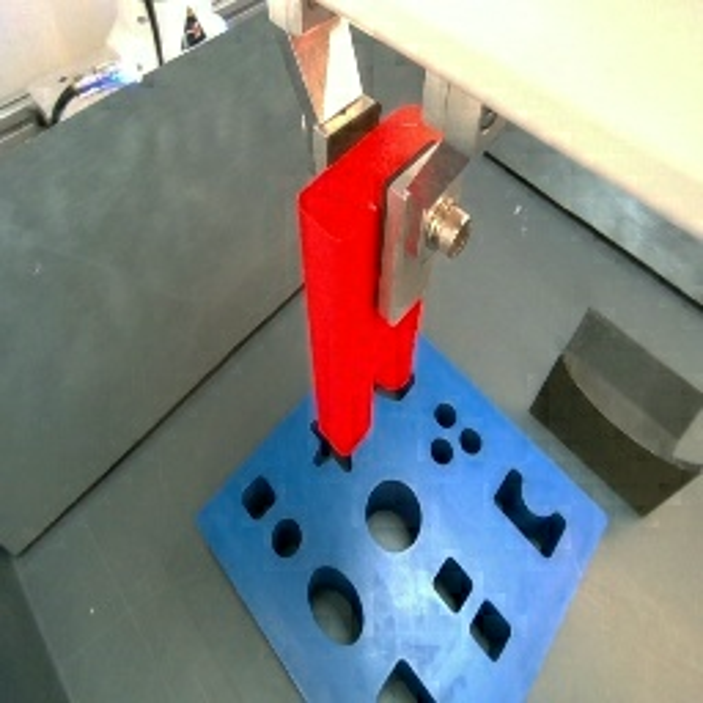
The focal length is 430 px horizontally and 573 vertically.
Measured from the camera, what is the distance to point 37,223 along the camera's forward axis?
33.7 cm

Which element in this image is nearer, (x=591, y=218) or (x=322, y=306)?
(x=322, y=306)

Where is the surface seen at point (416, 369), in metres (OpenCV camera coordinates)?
(0.066, 0.010, 0.390)

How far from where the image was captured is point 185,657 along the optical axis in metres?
0.33

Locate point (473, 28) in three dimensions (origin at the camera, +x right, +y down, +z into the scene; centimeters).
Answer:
(2.2, -4.2, 7.3)

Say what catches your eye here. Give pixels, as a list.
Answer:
- block (413, 536)

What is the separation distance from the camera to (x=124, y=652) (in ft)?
1.08

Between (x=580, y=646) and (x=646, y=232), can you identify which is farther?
(x=646, y=232)

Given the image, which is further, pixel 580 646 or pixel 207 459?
pixel 207 459

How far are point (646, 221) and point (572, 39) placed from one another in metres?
0.61

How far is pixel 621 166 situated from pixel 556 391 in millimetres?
364

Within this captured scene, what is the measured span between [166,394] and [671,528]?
1.549ft

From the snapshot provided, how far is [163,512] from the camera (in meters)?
0.38

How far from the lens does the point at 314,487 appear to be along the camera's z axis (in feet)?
1.11

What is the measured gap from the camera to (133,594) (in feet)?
1.14

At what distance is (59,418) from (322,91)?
13.61 inches

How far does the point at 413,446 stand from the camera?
356 mm

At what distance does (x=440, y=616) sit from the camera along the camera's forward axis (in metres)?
0.30
